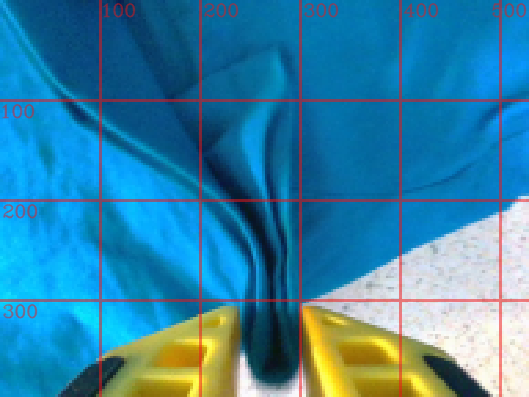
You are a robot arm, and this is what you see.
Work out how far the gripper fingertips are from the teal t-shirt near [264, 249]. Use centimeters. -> Approximately 3.8 cm
